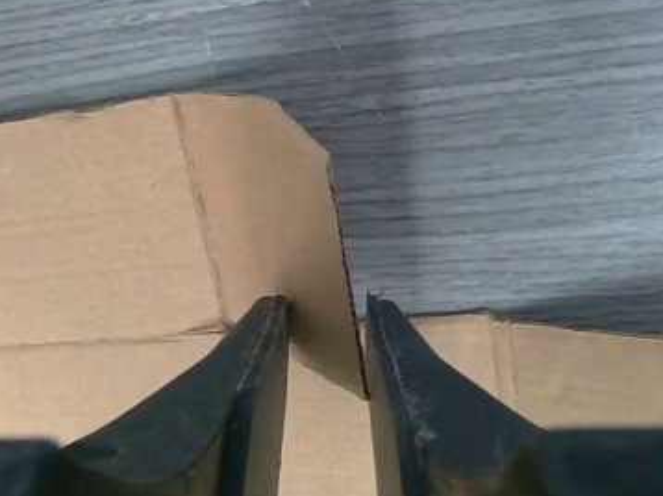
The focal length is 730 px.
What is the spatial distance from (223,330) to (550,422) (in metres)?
0.082

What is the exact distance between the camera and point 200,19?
160 mm

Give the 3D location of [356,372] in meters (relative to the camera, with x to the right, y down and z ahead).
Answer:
(0.006, 0.028, 0.165)

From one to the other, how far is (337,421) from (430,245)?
51 mm

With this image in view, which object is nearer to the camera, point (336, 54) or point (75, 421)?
point (336, 54)

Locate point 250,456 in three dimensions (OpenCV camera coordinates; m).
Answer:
(-0.009, 0.023, 0.081)

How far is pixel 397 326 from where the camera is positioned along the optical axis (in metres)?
0.123

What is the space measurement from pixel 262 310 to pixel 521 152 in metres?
0.066

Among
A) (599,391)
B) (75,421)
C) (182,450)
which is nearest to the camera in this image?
(182,450)

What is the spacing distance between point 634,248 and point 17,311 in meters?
0.152

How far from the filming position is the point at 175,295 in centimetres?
18.1

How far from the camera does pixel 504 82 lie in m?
0.153

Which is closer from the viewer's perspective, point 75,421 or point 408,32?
point 408,32

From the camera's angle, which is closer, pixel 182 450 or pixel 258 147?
pixel 182 450

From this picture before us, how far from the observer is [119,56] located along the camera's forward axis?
0.166 m

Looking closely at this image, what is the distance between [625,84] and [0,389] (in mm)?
175

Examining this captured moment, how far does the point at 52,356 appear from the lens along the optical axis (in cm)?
19.3

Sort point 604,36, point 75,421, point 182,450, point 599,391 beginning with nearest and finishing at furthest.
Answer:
point 182,450, point 604,36, point 599,391, point 75,421

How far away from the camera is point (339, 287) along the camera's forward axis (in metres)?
0.157

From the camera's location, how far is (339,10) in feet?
0.507

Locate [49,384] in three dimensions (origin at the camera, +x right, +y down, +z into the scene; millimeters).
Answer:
(-76, 36, 195)

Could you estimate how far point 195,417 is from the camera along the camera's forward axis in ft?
0.283

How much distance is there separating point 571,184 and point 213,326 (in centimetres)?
9.1
